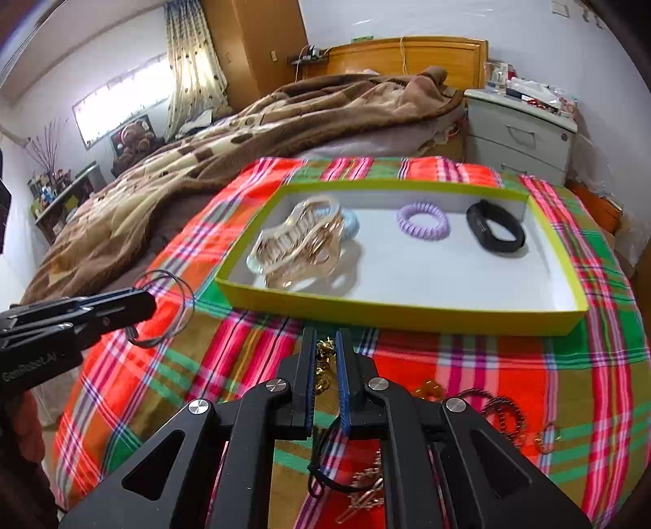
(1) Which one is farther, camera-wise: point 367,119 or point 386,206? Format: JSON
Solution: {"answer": "point 367,119"}
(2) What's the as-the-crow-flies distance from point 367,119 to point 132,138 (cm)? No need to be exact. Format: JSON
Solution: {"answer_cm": 209}
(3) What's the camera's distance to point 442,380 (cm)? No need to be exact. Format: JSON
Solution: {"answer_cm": 13}
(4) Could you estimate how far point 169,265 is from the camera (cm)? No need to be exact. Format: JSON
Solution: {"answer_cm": 26}
